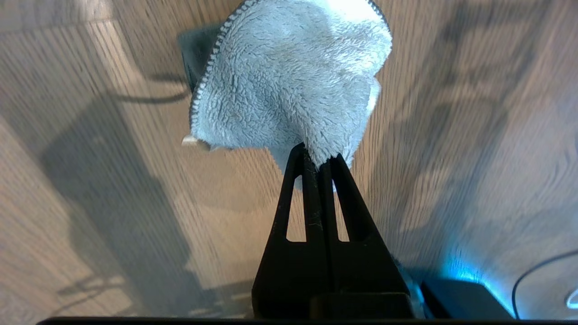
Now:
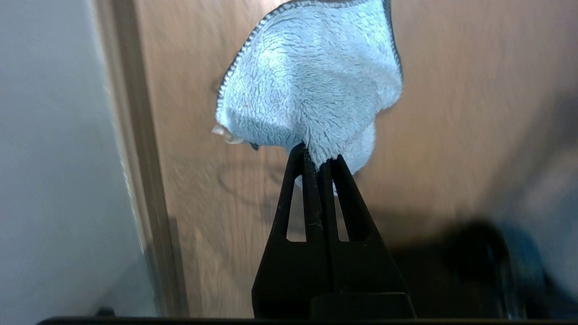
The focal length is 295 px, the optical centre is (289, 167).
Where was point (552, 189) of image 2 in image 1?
[417, 193]
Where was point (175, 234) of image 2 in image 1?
out of view
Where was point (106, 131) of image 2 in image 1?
out of view
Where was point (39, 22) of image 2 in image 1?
out of view
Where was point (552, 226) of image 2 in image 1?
[431, 219]
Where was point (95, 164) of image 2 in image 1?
out of view
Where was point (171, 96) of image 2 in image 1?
out of view
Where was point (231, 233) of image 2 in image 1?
out of view
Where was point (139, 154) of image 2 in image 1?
out of view
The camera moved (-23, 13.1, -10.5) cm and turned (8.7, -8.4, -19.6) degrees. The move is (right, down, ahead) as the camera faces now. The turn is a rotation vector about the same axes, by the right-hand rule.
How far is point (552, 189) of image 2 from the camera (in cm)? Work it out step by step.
Match in image 1: (417, 193)
Lens distortion: small
Without the rotation = (417, 193) rotated by (-8.7, 8.4, 19.6) degrees = (451, 297)
Parallax in y = 297 - 189 = 108 px
Pixels from centre = 297 - 167 = 130 px
Depth = (focal length * move down - pixels from centre * move ahead) / parallax = (295 * 13.1 - 130 * (-10.5)) / 108 = (3864.5 - (-1365)) / 108 = 5229.5 / 108 = 48.4 cm
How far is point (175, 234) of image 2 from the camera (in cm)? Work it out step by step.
Match in image 1: out of view, so can't triangulate
Estimated depth ~ 62.4 cm
